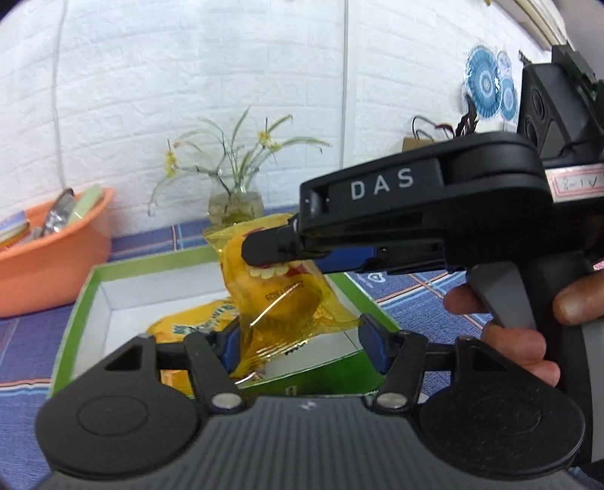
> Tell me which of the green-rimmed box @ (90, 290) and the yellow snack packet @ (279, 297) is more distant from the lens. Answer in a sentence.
Of the green-rimmed box @ (90, 290) and the yellow snack packet @ (279, 297), the camera is farther from the green-rimmed box.
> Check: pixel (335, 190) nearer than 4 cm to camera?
No
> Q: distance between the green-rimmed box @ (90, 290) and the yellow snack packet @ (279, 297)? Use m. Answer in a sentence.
A straight line from the green-rimmed box @ (90, 290) to the yellow snack packet @ (279, 297) would be 0.246 m long.
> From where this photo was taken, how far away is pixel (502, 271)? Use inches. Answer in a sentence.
Pixel (502, 271) is at a depth of 3.7 in.
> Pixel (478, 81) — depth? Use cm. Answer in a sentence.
The depth of pixel (478, 81) is 78.1 cm.
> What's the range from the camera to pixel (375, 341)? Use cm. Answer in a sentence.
In this image, the depth of pixel (375, 341) is roughly 11.1 cm.
